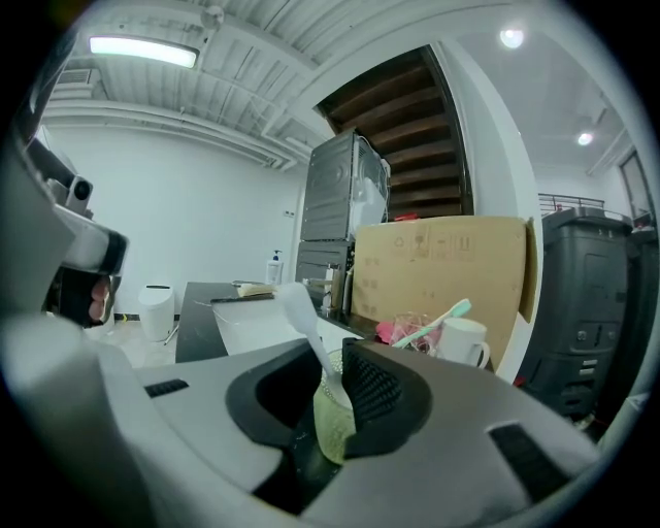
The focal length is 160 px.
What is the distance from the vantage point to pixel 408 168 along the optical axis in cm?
157.7

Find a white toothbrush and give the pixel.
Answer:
[299, 319]

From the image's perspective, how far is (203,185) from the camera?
1.72 m

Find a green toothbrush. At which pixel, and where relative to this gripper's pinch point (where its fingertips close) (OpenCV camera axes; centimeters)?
(442,317), offset (19.7, 4.1, 11.8)

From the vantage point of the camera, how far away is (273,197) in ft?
8.07

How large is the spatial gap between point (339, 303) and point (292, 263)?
93.52 inches

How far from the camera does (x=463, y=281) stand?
328 millimetres

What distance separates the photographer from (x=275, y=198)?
2482 mm

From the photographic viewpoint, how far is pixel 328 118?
1394mm

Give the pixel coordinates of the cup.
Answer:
(460,340)

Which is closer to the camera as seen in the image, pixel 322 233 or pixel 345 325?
pixel 345 325

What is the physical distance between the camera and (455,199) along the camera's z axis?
149.5 cm

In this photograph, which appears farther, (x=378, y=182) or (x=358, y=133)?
(x=378, y=182)

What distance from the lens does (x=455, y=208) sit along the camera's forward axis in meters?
1.57

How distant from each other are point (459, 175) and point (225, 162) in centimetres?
307.7

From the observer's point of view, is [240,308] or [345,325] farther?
[240,308]

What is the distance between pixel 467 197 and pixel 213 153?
3516 mm

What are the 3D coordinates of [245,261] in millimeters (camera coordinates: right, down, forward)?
(-1341, -11, 2267)

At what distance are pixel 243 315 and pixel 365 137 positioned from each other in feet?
4.31

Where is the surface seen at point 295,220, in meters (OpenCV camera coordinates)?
(-0.663, -0.772, 2.774)
